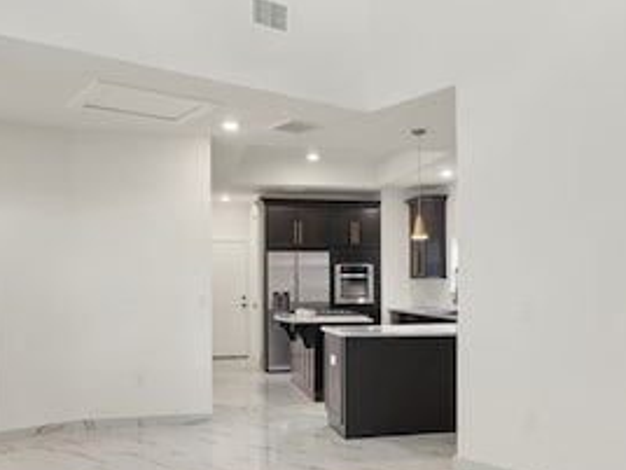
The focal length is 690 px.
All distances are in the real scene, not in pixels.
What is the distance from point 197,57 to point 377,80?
140 cm

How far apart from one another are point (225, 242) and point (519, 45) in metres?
7.11

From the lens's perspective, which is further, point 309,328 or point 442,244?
point 442,244

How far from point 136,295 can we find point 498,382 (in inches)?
126

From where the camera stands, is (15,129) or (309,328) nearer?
(15,129)

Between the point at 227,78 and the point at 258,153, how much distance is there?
14.0ft

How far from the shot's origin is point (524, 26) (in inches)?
163

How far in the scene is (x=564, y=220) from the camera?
387 cm

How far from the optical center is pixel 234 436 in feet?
17.9

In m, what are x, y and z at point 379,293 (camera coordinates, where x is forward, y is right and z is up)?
(9.74, 0.96, -0.86)

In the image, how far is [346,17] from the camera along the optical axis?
16.7 ft

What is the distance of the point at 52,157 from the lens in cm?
571

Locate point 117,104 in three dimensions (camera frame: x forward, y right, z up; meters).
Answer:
(4.94, -1.37, 0.90)

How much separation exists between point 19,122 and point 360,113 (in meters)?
2.72

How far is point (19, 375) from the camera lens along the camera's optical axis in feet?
17.9

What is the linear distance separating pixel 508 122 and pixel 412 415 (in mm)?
2505

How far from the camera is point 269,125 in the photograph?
5581 mm

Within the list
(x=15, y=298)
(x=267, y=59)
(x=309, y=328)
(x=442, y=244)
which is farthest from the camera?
(x=442, y=244)

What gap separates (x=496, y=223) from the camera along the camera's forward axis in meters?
4.28

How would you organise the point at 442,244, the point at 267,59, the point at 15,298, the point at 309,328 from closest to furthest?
the point at 267,59 → the point at 15,298 → the point at 309,328 → the point at 442,244

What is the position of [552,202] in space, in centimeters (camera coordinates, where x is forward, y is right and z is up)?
(394, 138, 18)

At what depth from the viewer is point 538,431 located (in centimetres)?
392

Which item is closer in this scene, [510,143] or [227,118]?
[510,143]
